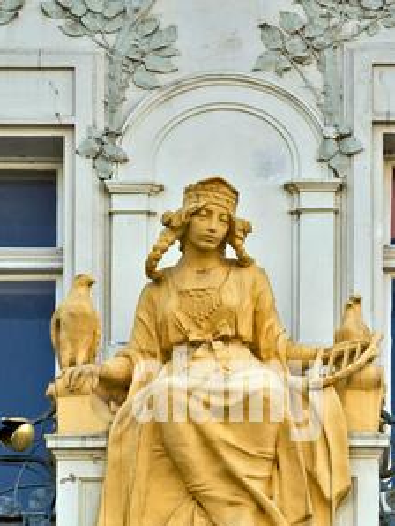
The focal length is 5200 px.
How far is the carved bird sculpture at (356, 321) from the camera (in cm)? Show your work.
Edge pixels: (353, 294), (353, 341)
True size ~ 21.1 cm
Apparent size = 341 - 294 = 47 px
Depth = focal length * true size / apparent size = 5200 * 21.1 / 47 = 2334.5 cm
